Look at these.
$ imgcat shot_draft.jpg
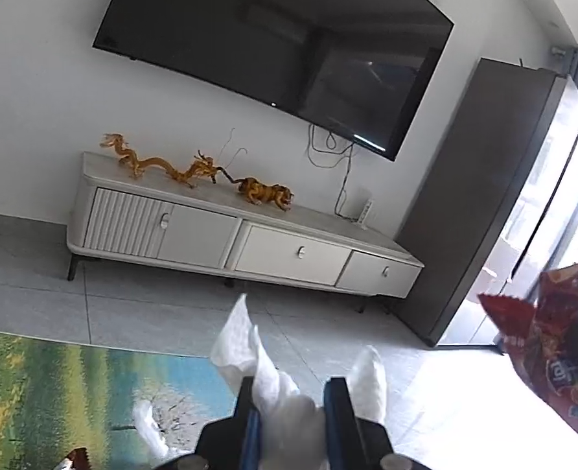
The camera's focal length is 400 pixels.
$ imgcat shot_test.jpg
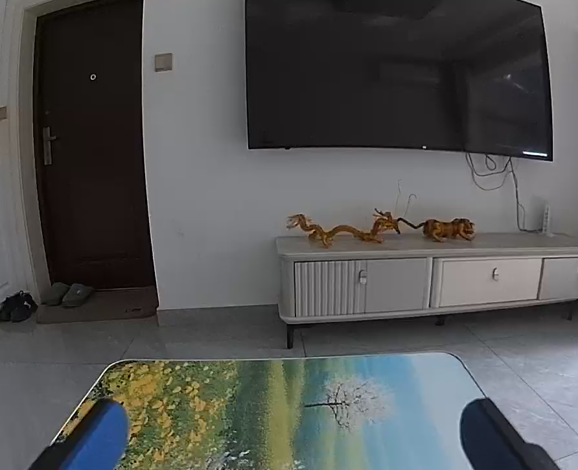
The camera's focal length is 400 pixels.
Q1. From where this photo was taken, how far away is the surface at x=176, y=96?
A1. Depth: 1.7 m.

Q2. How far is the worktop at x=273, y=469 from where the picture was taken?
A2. Looks like 0.4 m.

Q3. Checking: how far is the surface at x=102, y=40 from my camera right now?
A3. It's about 2.2 m away.

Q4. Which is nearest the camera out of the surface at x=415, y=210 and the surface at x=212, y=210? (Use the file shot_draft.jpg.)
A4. The surface at x=212, y=210, I think.

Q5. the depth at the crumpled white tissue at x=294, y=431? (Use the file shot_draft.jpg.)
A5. Close to 0.1 m.

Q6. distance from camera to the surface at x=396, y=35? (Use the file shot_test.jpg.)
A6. About 1.6 m from the camera.

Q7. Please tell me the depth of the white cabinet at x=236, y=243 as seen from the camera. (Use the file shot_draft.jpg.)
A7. That's 1.6 m.

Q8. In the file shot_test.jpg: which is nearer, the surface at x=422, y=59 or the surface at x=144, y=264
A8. The surface at x=422, y=59 is closest.

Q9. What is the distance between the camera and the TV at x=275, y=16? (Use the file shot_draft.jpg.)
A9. 1.5 m or so.

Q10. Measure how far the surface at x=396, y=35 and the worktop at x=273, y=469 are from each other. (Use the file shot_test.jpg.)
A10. My estimate is 1.8 m.

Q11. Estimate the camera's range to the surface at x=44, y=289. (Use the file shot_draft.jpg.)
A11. Depth: 1.2 m.

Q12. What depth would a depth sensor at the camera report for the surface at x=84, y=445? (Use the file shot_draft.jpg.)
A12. The depth is 0.3 m.

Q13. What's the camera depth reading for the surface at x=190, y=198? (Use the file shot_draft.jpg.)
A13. I'd estimate 1.4 m.

